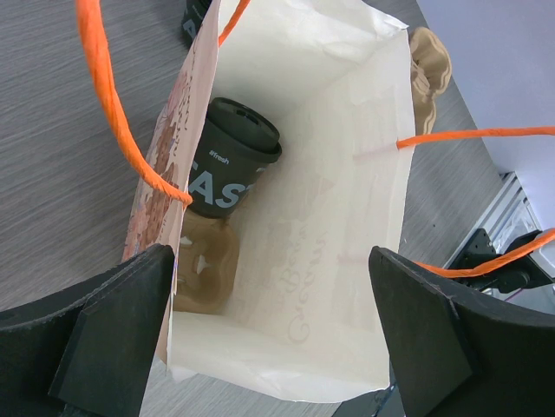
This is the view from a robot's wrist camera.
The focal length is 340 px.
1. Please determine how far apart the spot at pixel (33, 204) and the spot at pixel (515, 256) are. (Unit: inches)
Around 25.6 inches
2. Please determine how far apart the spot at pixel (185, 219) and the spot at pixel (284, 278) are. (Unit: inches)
Around 5.5 inches
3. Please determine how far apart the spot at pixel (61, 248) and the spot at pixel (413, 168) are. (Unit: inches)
Around 21.8 inches
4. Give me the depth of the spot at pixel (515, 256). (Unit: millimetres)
Around 532 millimetres
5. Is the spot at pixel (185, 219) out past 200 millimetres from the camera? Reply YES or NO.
YES
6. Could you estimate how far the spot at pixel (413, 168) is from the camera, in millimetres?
Around 621 millimetres
